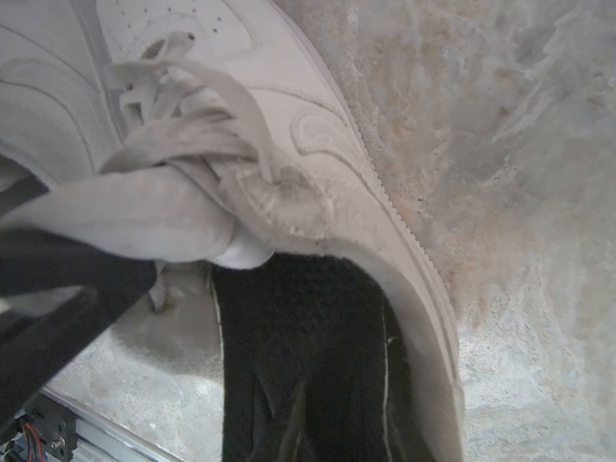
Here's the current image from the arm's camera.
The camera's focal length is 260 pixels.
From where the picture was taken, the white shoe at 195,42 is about eleven centimetres away.
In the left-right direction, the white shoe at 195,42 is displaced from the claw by six centimetres to the left.
